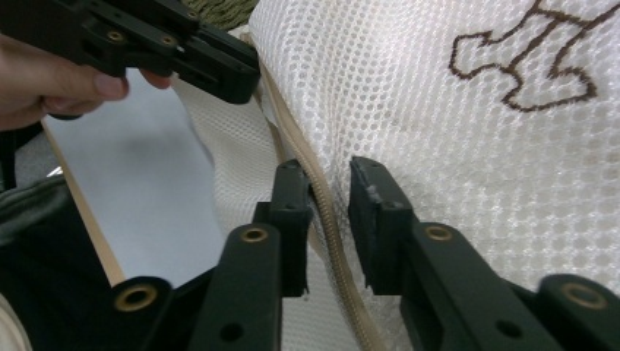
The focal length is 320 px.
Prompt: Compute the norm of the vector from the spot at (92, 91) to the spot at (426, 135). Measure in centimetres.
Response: 17.1 cm

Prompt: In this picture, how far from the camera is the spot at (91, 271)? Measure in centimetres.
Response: 29.4 cm

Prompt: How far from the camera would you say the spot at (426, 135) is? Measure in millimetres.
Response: 123 mm

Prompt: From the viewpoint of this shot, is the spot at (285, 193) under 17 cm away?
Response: yes

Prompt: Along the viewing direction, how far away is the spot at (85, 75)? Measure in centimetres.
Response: 16.5 cm

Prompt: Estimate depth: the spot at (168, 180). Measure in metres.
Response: 0.267 m

